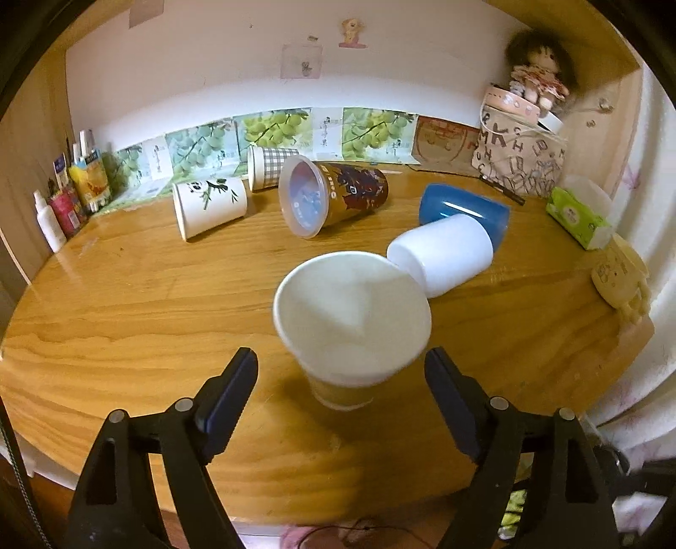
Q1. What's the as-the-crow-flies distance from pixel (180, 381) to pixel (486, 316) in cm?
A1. About 27.2 centimeters.

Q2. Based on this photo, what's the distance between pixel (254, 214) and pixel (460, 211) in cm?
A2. About 25.5 centimeters.

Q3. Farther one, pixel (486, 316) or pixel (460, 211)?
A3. Pixel (460, 211).

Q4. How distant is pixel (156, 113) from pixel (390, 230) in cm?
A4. About 51.3 centimeters.

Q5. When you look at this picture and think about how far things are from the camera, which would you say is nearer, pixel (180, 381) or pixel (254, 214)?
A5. Pixel (180, 381).

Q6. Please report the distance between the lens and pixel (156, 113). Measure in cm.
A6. About 34.1 centimeters.

